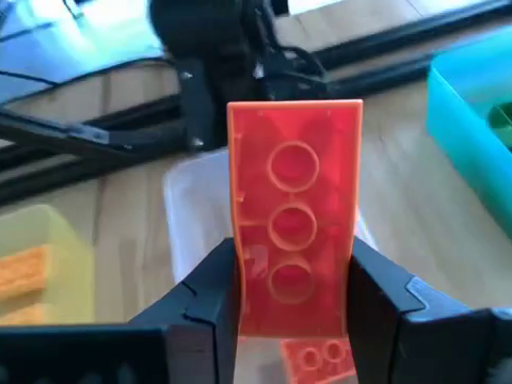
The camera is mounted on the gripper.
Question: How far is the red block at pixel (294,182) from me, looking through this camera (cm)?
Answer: ~8.4 cm

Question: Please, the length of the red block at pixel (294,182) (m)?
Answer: ~0.060 m

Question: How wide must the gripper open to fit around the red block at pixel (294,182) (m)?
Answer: ~0.031 m

